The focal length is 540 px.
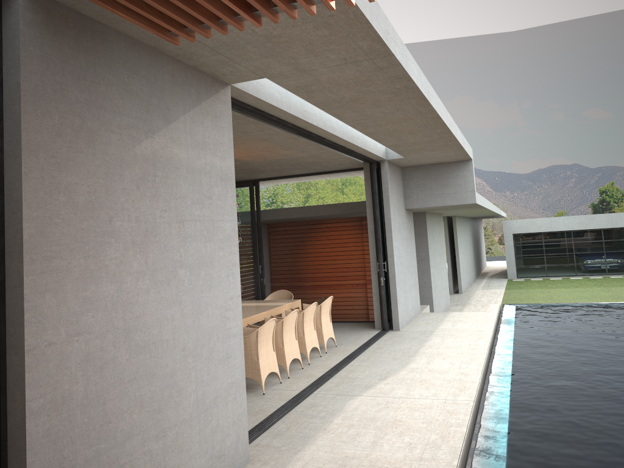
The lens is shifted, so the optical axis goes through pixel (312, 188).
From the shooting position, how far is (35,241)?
9.03 feet

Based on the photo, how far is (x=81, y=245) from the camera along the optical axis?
3.04 metres

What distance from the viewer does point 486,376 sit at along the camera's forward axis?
21.9ft

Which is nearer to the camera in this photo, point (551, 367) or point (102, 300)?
point (102, 300)

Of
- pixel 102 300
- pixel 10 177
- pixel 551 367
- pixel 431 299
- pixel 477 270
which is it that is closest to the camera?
pixel 10 177

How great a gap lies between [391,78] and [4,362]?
373 cm

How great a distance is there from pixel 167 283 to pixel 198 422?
3.52 feet

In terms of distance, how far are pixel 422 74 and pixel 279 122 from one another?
1741 mm

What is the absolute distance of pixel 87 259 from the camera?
3067mm

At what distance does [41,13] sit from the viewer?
2.92 meters

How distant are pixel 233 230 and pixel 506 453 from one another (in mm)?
2915

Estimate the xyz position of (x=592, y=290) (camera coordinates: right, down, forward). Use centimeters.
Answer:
(993, 362, 1910)

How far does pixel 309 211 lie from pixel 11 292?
994 centimetres

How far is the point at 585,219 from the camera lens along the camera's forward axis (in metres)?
24.5

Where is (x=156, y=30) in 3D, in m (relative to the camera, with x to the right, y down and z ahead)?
(-0.89, -0.91, 3.08)

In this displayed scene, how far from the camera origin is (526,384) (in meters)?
6.27

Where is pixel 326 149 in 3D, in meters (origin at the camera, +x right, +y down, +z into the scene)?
(0.23, -0.64, 8.79)

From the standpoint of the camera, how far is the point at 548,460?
4.23 m

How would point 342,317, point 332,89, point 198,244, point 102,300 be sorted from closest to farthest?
point 102,300, point 198,244, point 332,89, point 342,317

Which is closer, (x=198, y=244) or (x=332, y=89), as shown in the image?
(x=198, y=244)

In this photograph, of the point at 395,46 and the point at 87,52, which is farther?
the point at 395,46

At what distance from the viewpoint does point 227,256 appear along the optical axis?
4.52 meters

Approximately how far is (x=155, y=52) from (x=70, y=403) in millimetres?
2334
